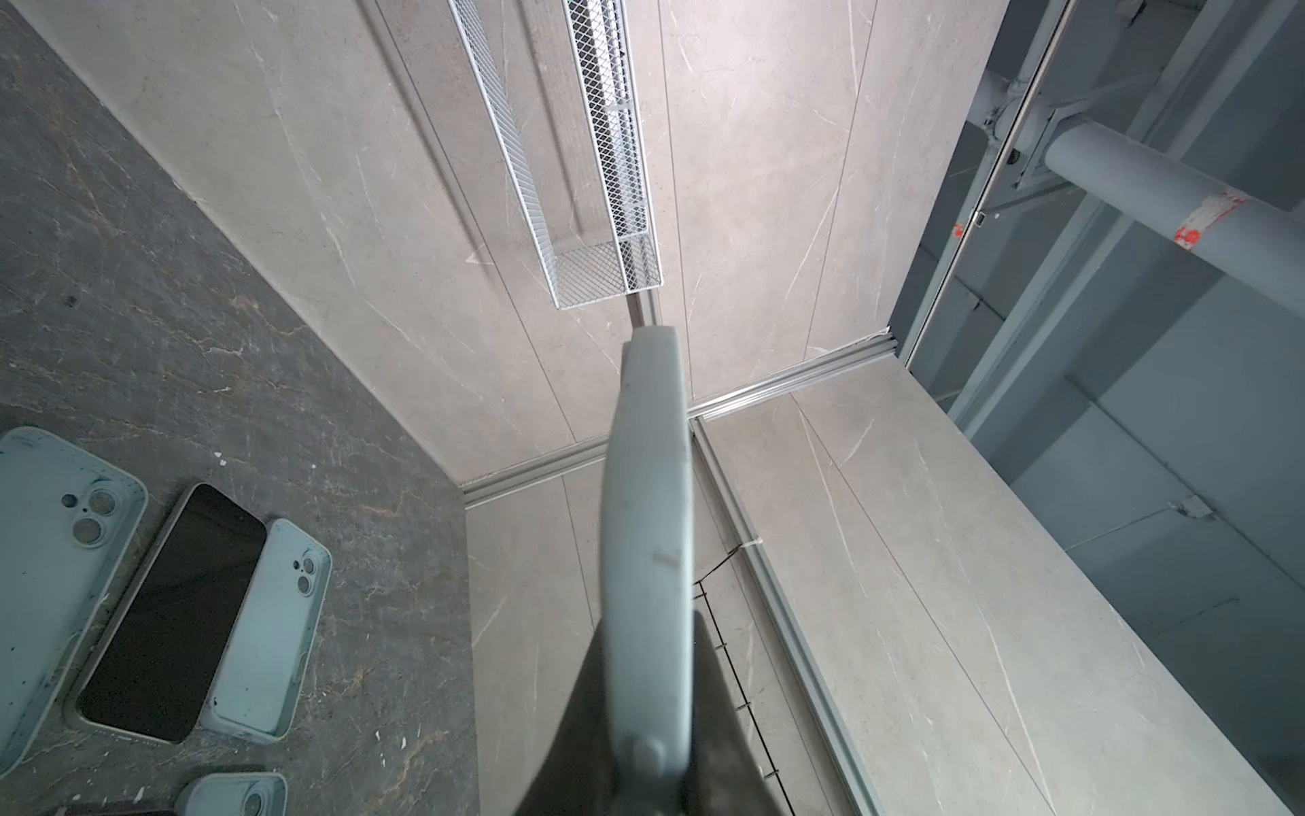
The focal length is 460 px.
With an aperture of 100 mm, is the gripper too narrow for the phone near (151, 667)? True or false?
False
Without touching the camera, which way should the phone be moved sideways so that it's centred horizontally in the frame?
Right
